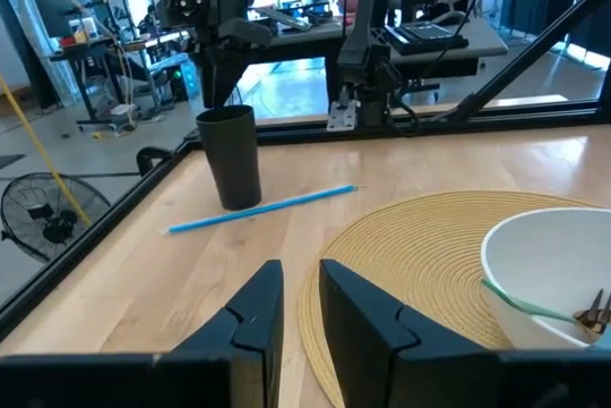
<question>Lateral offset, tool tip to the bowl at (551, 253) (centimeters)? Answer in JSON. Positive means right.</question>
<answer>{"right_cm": 21.8}</answer>
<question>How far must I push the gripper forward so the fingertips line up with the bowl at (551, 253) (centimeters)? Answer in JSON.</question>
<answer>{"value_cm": 16.4}</answer>
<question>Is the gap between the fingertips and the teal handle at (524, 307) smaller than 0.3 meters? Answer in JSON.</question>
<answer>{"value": true}</answer>
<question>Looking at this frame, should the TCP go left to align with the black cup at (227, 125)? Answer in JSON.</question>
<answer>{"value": true}</answer>
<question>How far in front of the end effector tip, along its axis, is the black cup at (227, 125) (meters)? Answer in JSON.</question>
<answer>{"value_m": 0.362}</answer>
